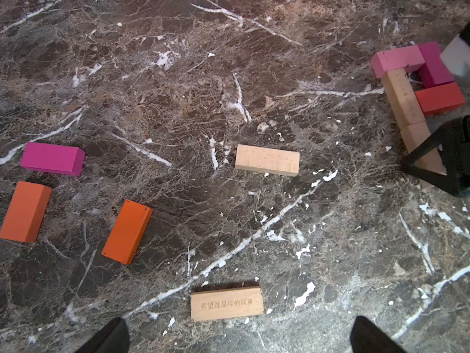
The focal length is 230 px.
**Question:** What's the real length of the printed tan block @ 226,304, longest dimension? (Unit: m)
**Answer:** 0.074

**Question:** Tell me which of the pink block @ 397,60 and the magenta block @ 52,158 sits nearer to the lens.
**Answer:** magenta block

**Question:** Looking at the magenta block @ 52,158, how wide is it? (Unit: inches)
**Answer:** 1.2

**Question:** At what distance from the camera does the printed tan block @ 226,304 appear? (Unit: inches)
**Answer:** 9.3

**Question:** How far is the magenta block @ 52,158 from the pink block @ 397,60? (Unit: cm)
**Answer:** 44.6

